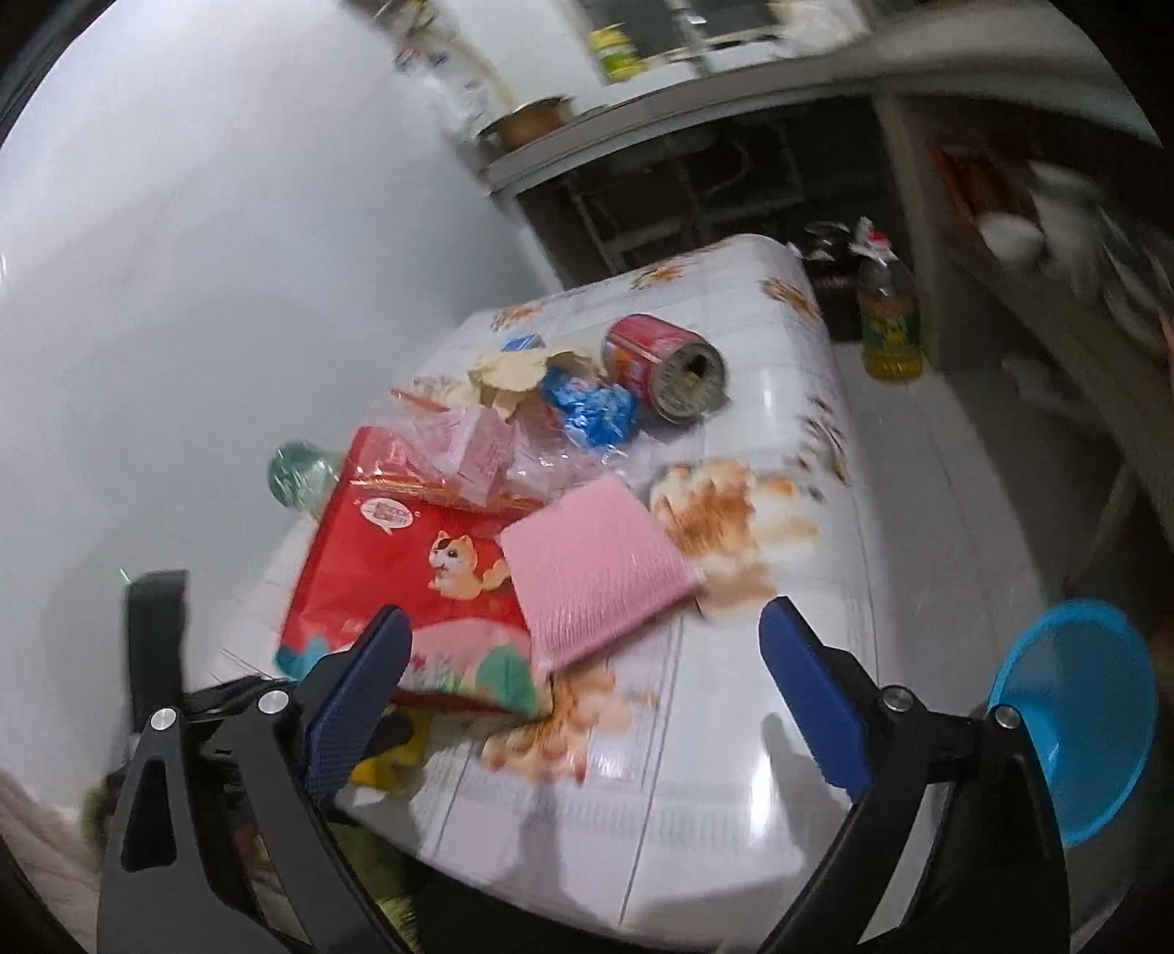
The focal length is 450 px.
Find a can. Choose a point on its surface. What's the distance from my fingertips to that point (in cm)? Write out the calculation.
Where the fingertips would meet: pixel (585, 609), depth ≈ 12.9 cm
Can: pixel (660, 363), depth ≈ 27.6 cm
Forward = object depth - fingertip depth = 27.6 - 12.9 = 14.7 cm
Right of the fingertips ≈ 4.8 cm
Down from the fingertips ≈ -11.3 cm
Straight-line distance = √(forward² + right² + down²) = √(14.7² + 4.8² + (-11.3)²) = 19.2 cm
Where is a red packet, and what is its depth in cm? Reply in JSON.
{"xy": [404, 565], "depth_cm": 23.1}
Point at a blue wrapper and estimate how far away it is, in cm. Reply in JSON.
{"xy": [588, 411], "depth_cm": 31.6}
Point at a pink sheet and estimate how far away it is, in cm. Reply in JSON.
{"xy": [593, 580], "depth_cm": 21.1}
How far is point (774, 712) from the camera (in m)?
0.151
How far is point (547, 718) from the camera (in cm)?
19.5
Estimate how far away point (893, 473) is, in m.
0.718
